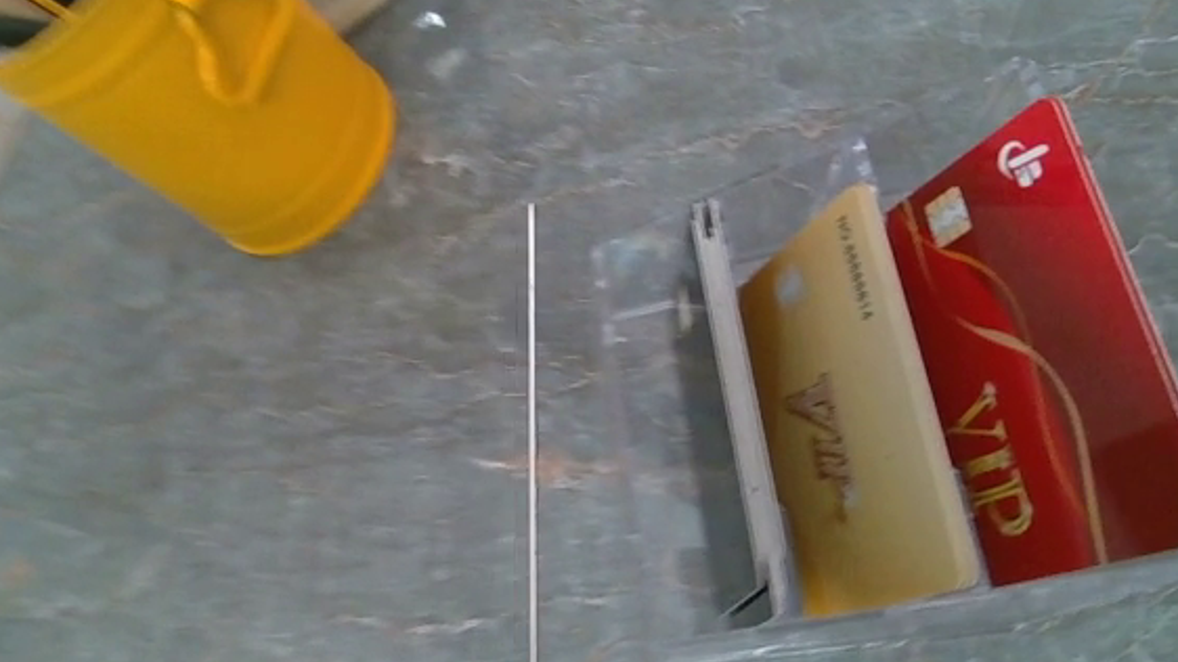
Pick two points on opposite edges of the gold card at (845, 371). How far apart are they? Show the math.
True size ≈ 8.5 cm
Edge pixels: (812, 218), (895, 601)
Apparent size = sqrt((895 - 812)^2 + (601 - 218)^2) = 392 px
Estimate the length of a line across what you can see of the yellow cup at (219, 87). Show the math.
True size ≈ 8.3 cm
Edge pixels: (128, 173), (307, 5)
Apparent size = sqrt((307 - 128)^2 + (173 - 5)^2) = 245 px
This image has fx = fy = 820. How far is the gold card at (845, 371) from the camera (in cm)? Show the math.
Depth = focal length * true size / apparent size = 820 * 8.5 / 392 = 17.8 cm
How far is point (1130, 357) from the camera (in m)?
0.136
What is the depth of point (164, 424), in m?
0.324
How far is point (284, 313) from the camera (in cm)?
31.5
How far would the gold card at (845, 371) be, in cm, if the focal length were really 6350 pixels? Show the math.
Depth = focal length * true size / apparent size = 6350 * 8.5 / 392 = 137.7 cm
